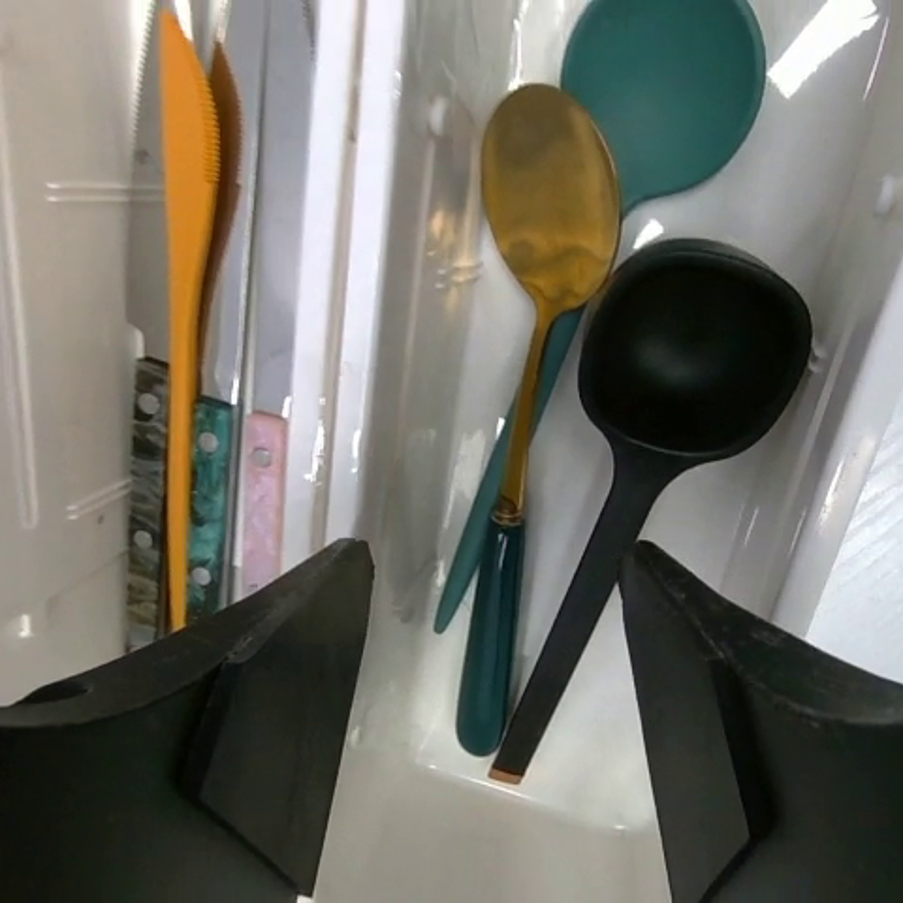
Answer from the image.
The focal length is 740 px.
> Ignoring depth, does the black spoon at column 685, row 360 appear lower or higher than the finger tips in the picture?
Higher
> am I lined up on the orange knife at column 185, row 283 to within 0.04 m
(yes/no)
No
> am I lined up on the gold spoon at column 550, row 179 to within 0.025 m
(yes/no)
No
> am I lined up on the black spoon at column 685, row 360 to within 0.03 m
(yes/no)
No
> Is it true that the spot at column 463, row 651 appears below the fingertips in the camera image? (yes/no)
Yes
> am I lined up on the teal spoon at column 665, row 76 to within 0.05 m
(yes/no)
No
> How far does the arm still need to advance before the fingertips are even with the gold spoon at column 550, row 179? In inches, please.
About 2.4 in
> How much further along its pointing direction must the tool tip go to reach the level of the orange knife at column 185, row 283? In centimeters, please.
About 7.7 cm
